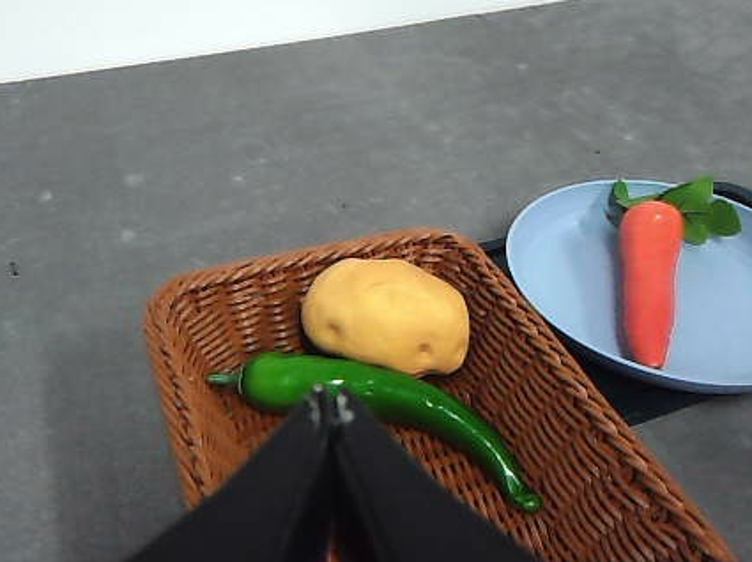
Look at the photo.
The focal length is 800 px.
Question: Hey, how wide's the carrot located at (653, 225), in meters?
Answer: 0.029

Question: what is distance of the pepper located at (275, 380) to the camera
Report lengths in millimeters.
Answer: 419

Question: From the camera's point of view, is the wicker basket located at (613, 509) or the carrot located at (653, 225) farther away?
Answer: carrot

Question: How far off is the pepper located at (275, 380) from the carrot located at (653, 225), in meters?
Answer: 0.269

